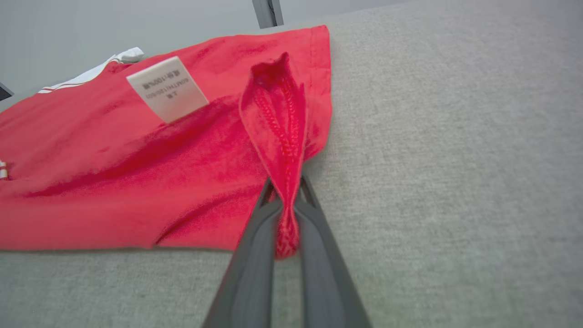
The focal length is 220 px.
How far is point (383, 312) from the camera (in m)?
0.086
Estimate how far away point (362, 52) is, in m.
0.197
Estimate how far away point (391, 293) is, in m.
0.090
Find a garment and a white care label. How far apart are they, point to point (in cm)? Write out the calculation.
Garment: at (126, 180), depth ≈ 14.6 cm
White care label: at (165, 85), depth ≈ 13.7 cm
Gap in the image plane ≈ 6.8 cm
Depth gap = 14.6 - 13.7 = 0.9 cm
Straight-line distance = √(gap in the image plane² + depth gap²) = √(6.8² + 0.9²) = 6.9 cm
